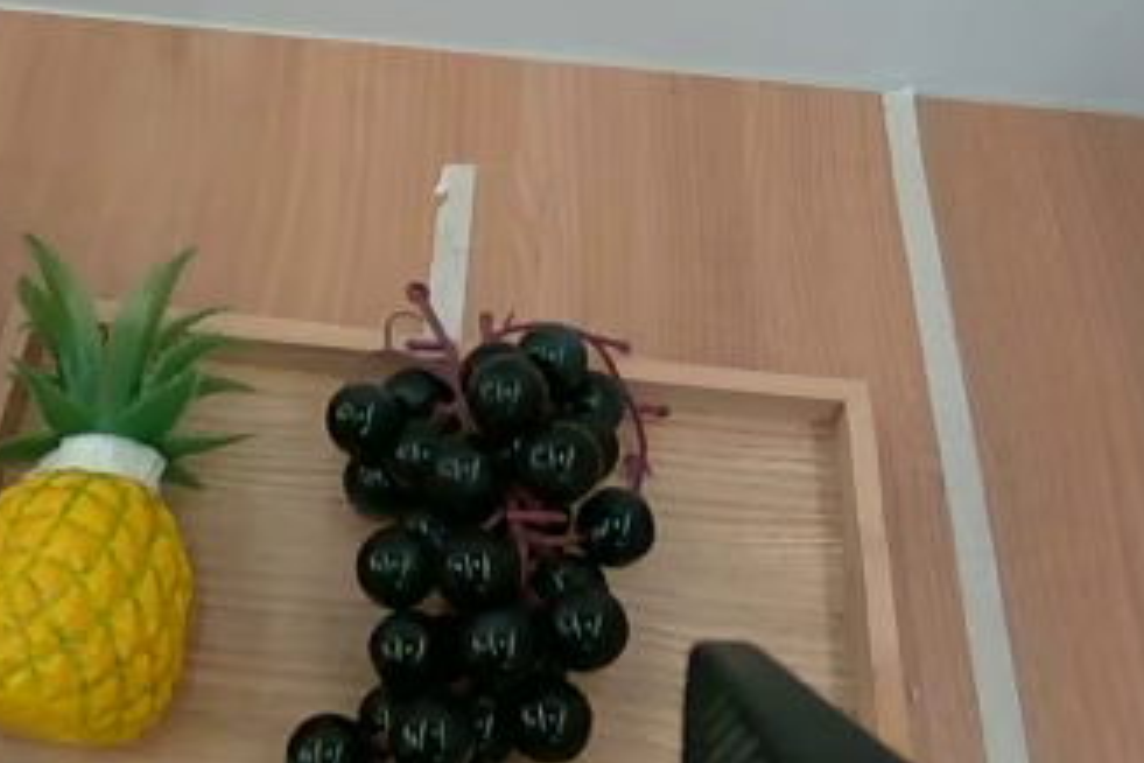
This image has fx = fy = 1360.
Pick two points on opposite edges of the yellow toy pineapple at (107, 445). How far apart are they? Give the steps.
True size ≈ 12.8 cm
Edges: (36, 736), (150, 271)
Apparent size = √((150 - 36)² + (736 - 271)²) = 479 px
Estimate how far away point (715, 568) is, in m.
0.39
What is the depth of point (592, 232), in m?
0.47
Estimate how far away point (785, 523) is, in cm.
39.7
